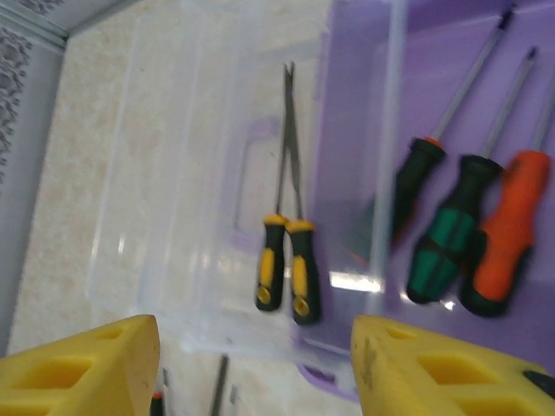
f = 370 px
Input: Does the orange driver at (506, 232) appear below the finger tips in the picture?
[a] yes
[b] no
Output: b
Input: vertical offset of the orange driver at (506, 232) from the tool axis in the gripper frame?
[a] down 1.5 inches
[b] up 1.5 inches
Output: a
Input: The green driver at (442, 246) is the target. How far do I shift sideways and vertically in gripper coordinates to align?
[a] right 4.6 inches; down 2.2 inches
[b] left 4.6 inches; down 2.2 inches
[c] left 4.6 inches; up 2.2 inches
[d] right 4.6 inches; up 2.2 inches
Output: a
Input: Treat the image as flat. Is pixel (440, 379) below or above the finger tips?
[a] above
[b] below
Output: b
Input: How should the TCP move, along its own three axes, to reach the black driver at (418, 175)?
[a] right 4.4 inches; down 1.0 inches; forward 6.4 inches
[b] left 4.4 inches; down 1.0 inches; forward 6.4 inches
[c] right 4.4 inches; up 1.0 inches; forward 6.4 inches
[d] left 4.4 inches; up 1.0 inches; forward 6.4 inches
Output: a
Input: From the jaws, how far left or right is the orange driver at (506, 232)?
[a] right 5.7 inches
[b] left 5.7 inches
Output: a
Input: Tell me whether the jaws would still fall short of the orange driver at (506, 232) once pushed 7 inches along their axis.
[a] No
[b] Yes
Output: a
